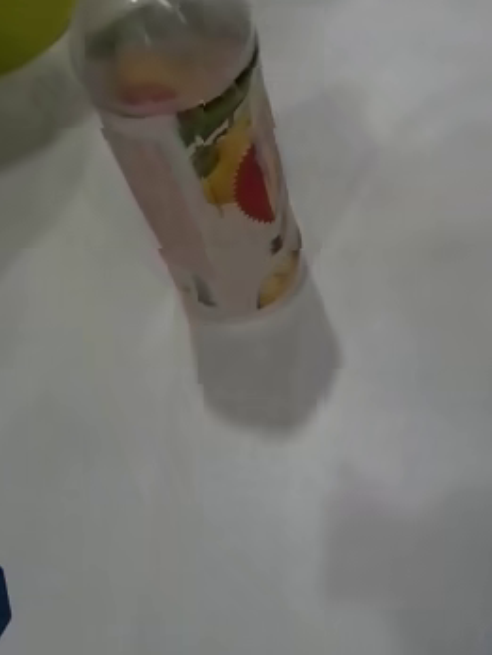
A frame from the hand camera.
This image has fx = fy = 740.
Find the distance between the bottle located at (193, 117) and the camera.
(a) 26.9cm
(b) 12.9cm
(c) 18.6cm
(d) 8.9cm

(a)

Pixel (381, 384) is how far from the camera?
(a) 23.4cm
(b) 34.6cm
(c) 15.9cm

(b)

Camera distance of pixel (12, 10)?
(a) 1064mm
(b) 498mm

(b)

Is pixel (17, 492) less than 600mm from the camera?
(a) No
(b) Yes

(b)

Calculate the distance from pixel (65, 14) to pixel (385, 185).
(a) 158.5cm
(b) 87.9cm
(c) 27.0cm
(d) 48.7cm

(c)

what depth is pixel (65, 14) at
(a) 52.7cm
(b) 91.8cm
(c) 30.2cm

(a)

